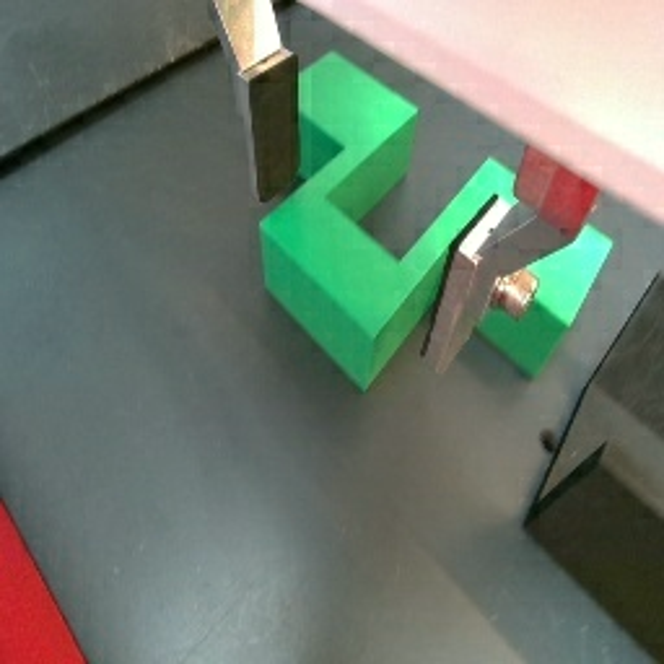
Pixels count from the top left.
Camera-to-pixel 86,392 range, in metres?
0.163

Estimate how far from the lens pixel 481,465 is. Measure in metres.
0.156

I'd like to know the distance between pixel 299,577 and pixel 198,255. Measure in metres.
0.121

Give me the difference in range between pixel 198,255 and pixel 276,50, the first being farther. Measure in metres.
0.043

